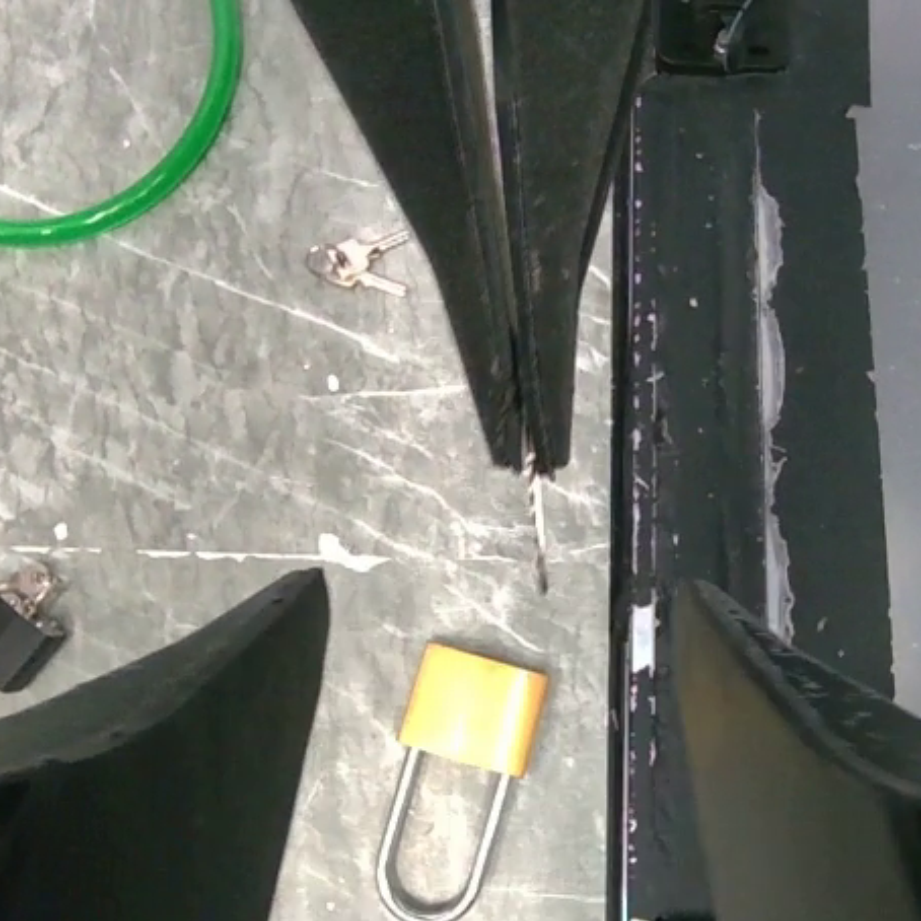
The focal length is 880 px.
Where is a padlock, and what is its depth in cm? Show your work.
Position in the image: (471, 721)
Edges: (400, 777), (503, 807)
Size in the image = sqrt((503 - 400)**2 + (807 - 777)**2) = 107 px
Physical size ~ 4.6 cm
Depth = focal length * physical size / size in the image = 880 * 4.6 / 107 = 37.8 cm
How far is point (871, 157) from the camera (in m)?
0.446
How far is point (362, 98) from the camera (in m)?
0.098
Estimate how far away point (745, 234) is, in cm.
43.8
